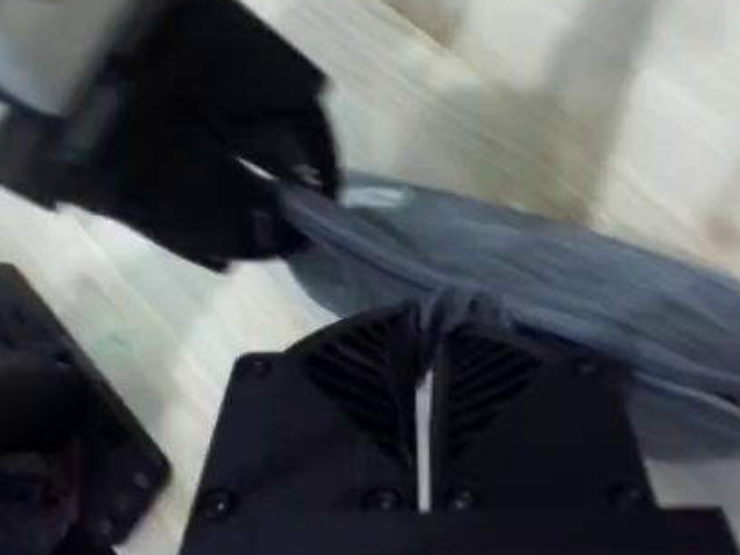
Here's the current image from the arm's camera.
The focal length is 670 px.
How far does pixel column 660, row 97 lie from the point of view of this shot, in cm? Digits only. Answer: 29.5
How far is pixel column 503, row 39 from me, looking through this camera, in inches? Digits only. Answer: 12.9
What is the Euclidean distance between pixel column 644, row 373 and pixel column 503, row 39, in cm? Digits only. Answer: 18.5
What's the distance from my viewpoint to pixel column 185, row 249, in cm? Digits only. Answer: 24.0
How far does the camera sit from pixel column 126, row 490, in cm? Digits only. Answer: 41.1
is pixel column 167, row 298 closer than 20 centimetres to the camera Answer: no
